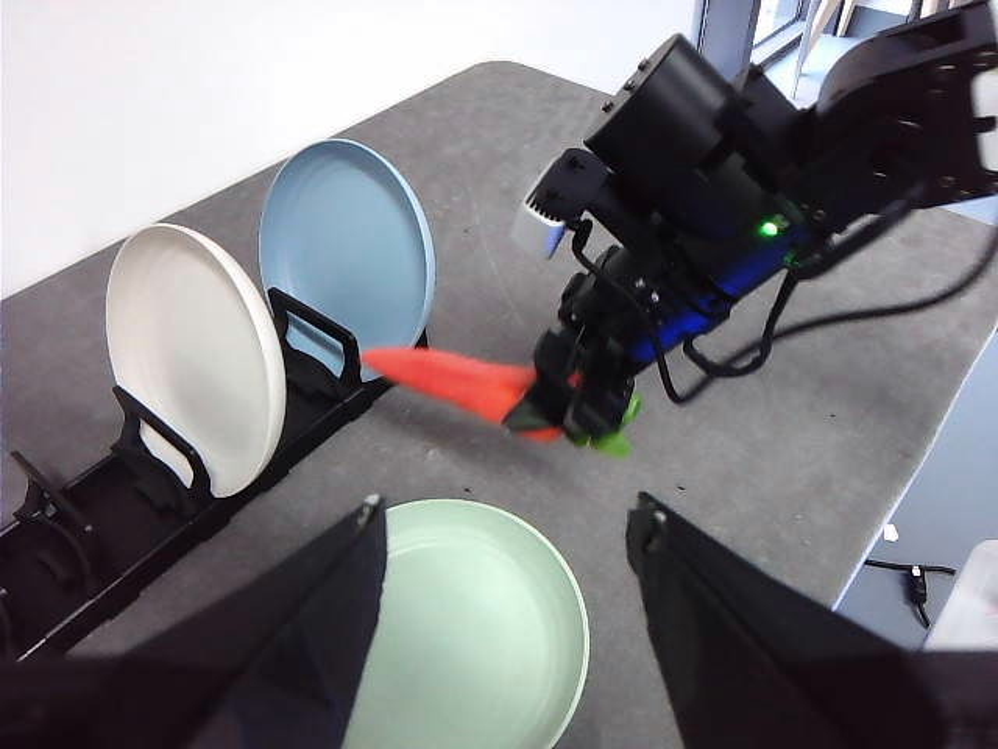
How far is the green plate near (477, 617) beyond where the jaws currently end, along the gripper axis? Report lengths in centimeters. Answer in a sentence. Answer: The axial distance from the jaws to the green plate near (477, 617) is 27.2 cm.
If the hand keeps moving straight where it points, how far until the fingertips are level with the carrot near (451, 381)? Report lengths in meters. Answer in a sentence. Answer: The carrot near (451, 381) lies ahead of the gripper tips, along the gripper axis, by 0.328 m.
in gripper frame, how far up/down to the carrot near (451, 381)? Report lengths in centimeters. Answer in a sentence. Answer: In the gripper's frame, the vertical correction needed to align with the carrot near (451, 381) is 9.8 cm down.
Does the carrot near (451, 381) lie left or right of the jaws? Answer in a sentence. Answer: Relative to the gripper, the carrot near (451, 381) is on the left.
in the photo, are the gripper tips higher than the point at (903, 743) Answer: Yes.
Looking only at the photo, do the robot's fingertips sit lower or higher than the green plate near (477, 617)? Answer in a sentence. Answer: In the photo, the robot's fingertips appear higher than the green plate near (477, 617).
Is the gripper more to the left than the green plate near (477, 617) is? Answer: no
